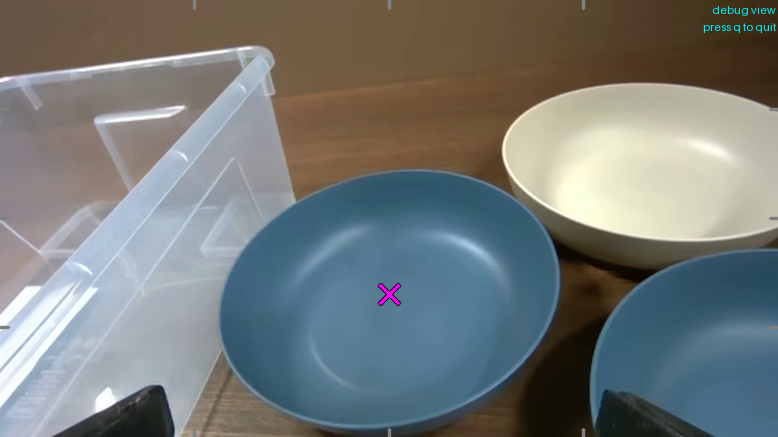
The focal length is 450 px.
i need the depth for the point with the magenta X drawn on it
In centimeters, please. Roughly 31.2 cm.
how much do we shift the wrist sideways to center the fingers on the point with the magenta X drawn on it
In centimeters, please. Estimate: 0.6 cm left.
